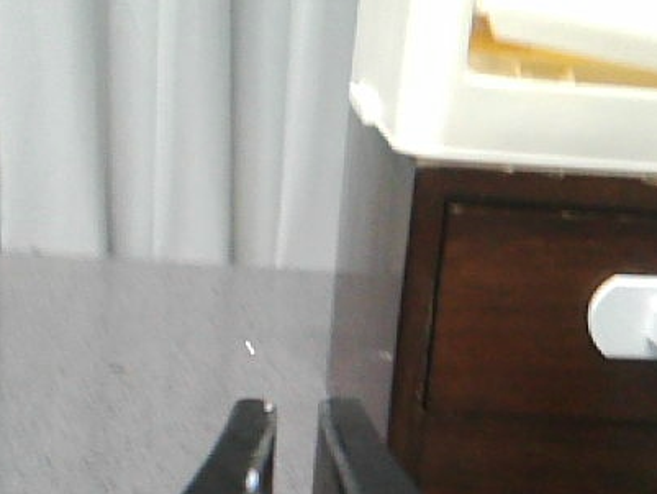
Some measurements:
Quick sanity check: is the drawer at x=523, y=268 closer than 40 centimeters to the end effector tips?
yep
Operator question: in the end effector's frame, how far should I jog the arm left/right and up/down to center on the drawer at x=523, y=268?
right: 8.3 centimeters and down: 4.4 centimeters
